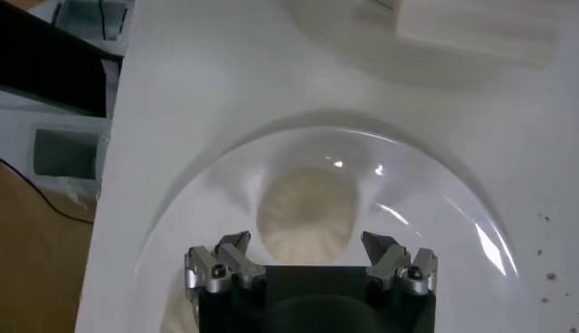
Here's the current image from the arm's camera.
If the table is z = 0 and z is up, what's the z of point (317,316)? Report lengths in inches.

6.3 inches

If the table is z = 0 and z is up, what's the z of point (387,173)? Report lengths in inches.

0.7 inches

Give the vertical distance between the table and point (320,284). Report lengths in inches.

5.4 inches

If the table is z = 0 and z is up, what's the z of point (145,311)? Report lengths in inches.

0.7 inches

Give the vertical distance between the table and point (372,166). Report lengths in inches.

0.7 inches

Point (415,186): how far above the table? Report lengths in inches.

0.7 inches

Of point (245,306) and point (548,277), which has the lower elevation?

point (548,277)

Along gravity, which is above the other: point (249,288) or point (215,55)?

point (249,288)

